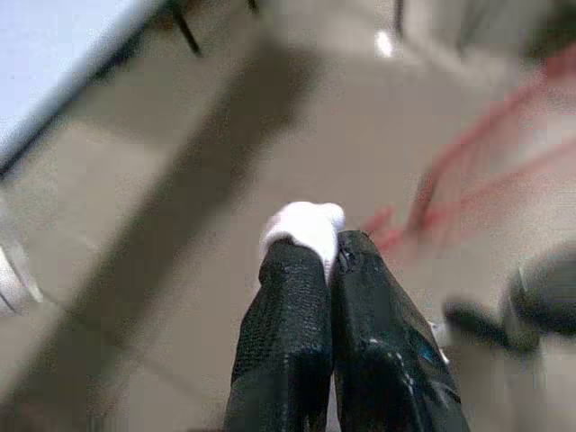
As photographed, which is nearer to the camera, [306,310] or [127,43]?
[306,310]

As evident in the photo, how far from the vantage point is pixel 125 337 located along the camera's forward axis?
90.1 cm

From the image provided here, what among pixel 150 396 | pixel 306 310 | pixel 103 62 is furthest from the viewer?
pixel 150 396

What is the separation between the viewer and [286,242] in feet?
0.265

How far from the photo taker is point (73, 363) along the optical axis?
90.0 centimetres

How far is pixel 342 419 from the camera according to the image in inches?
2.63

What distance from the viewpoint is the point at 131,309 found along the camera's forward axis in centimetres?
92.8

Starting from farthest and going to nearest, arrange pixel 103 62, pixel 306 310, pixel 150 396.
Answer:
pixel 150 396 > pixel 103 62 > pixel 306 310

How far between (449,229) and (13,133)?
2.797 feet

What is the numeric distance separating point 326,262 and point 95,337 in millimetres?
1009

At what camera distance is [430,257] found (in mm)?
856

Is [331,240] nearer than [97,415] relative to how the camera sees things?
Yes

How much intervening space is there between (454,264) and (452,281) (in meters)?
0.042

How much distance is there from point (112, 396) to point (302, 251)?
3.183ft

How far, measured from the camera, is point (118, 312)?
3.054 feet

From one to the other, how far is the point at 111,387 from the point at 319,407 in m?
0.975

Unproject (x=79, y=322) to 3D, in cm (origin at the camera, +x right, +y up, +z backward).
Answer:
(-53.7, -25.4, -93.7)

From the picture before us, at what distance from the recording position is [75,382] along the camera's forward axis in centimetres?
88.1

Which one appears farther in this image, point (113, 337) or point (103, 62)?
point (113, 337)

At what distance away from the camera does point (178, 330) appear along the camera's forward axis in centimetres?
88.8

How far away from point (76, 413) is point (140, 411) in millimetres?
158

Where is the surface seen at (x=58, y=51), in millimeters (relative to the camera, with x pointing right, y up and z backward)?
(-176, 131, -276)

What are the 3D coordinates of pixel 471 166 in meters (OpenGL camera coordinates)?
(0.466, 0.144, -0.933)
